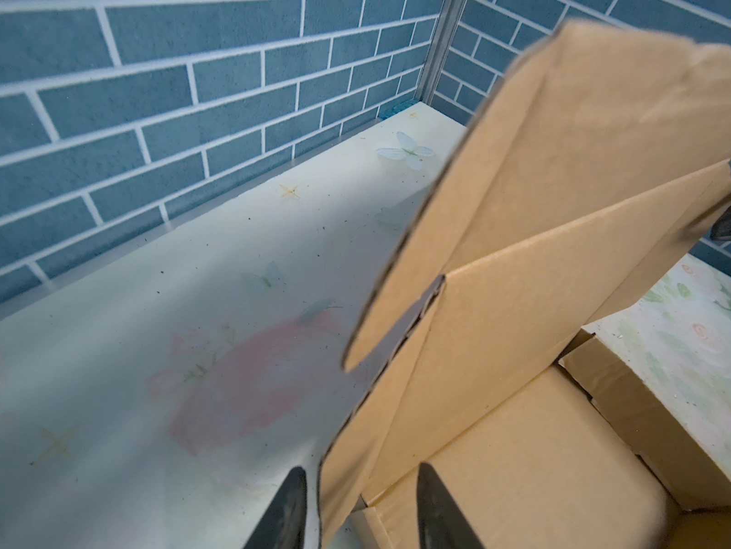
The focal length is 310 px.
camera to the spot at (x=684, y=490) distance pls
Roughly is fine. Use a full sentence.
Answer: The camera's distance to the spot at (x=684, y=490) comes out to 27 cm.
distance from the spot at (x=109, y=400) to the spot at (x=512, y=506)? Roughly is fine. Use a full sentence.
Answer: The distance from the spot at (x=109, y=400) to the spot at (x=512, y=506) is 33 cm.
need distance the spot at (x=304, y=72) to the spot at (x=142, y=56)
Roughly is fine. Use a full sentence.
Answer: The distance from the spot at (x=304, y=72) to the spot at (x=142, y=56) is 21 cm.
